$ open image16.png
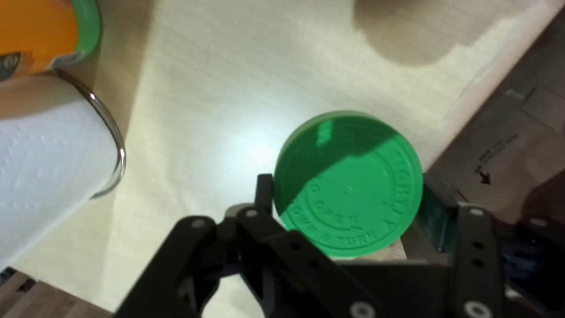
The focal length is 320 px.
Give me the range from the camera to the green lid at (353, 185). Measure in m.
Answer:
approximately 0.153 m
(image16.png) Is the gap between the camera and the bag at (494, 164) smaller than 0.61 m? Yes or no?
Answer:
yes
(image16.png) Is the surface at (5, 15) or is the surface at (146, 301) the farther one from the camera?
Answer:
the surface at (5, 15)
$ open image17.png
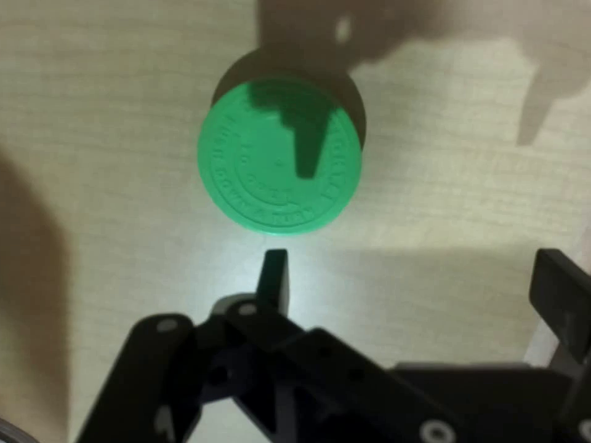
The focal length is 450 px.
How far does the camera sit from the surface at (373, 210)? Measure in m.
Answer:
approximately 0.220 m
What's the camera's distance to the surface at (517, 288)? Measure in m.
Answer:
approximately 0.233 m
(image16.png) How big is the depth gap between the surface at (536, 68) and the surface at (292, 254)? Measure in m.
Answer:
approximately 0.171 m
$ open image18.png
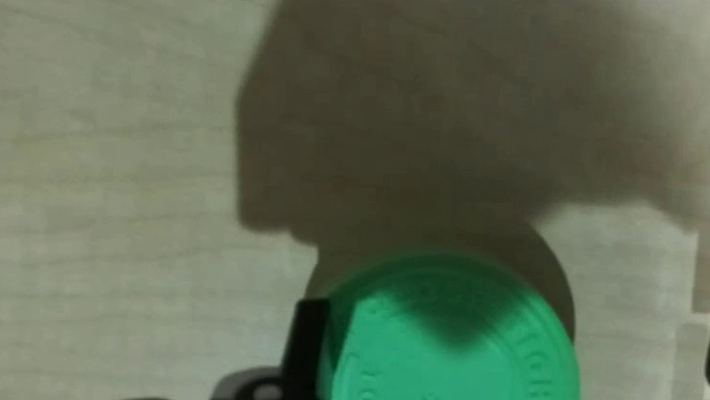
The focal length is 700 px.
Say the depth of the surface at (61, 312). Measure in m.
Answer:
approximately 0.183 m
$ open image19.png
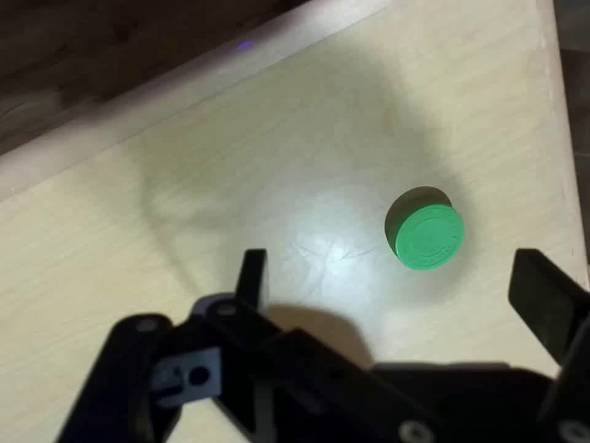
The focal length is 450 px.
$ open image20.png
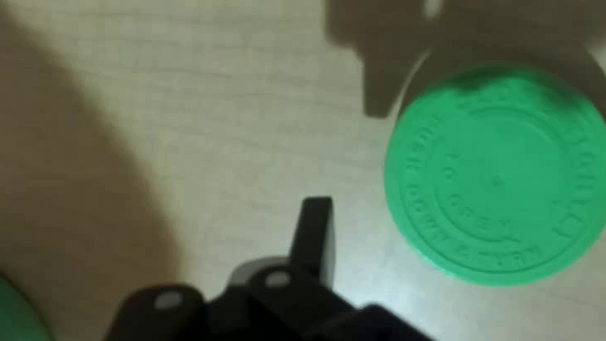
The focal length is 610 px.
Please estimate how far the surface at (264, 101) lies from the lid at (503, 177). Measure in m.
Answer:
approximately 0.082 m
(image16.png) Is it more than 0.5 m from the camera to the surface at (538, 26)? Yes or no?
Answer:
no
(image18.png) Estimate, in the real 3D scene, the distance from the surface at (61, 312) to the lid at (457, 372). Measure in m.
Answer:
approximately 0.102 m
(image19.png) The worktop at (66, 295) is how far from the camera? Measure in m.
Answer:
approximately 0.387 m
